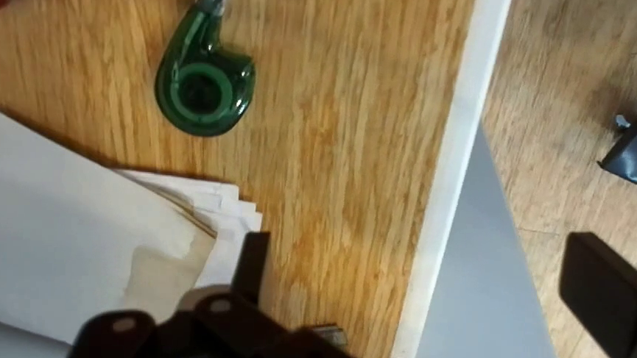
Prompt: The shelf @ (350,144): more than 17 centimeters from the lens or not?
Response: Yes.

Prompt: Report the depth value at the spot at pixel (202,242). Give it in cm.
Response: 33.7 centimeters from the camera.

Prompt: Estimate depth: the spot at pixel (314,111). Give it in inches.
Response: The spot at pixel (314,111) sits about 11.8 inches away.

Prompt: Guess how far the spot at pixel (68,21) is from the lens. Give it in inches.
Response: The depth is 11.6 inches.

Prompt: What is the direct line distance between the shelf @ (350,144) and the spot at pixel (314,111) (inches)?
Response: roughly 1.1 inches

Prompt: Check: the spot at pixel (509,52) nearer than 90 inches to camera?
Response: Yes.

